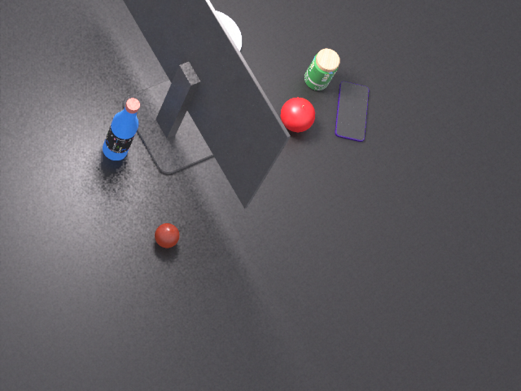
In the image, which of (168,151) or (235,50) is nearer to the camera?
(235,50)

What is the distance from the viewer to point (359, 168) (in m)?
4.010

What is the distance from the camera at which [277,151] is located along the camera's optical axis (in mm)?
3476

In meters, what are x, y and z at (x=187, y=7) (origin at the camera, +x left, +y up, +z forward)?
(0.159, 0.409, 3.586)

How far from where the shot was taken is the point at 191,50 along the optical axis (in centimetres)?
365.2

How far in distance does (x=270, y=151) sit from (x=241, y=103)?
126mm

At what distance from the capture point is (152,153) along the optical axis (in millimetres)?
3871

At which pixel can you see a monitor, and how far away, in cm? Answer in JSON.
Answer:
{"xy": [204, 98], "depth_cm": 368.9}

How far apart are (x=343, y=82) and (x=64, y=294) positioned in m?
0.912

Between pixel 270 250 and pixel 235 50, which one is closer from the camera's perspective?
pixel 235 50

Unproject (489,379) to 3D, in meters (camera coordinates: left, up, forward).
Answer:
(-0.538, -0.431, 3.864)

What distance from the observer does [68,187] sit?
3791mm

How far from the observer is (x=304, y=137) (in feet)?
13.143

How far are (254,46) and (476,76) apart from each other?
0.587 m

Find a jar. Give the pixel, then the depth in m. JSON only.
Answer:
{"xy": [321, 69], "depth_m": 3.981}

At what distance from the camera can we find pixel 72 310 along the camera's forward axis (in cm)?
367.0

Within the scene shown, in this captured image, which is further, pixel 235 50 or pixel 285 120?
pixel 285 120

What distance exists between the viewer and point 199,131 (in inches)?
148.91

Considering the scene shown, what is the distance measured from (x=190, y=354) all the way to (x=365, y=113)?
789 millimetres
